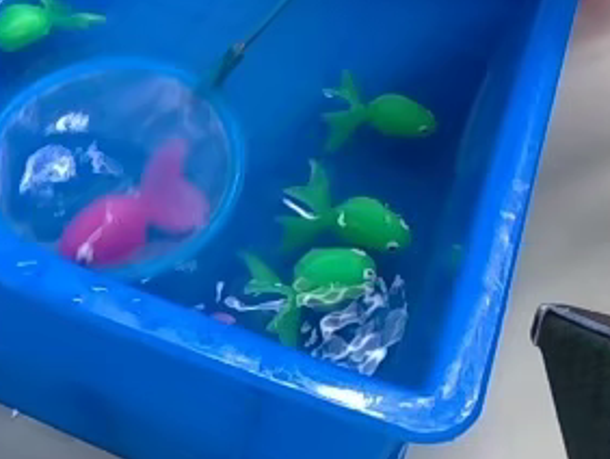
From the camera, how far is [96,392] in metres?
0.188

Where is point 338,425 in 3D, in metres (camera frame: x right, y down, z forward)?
(0.006, 0.037, 0.161)

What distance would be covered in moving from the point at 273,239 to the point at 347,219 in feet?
0.073

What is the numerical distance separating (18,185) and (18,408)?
62 mm

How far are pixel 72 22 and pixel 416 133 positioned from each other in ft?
0.421

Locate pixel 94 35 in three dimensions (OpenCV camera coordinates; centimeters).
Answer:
(-7.8, -7.1, 30.9)

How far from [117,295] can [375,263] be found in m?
0.111

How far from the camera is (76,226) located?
0.225 meters

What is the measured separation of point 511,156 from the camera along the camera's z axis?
198 millimetres

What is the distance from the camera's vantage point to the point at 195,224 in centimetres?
23.4

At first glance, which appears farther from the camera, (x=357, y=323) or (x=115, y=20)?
(x=115, y=20)

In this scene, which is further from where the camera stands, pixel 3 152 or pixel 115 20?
pixel 115 20

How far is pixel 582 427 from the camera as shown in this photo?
3.50 inches

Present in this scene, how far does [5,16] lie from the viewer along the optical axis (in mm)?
274

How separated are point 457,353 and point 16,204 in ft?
0.438

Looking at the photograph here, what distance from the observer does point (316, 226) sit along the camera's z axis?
255 mm

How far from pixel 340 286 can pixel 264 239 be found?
0.031m

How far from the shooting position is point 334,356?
0.225 meters

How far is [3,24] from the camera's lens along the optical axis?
27.1 centimetres

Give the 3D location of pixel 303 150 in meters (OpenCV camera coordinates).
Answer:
(-0.001, -0.026, 0.279)
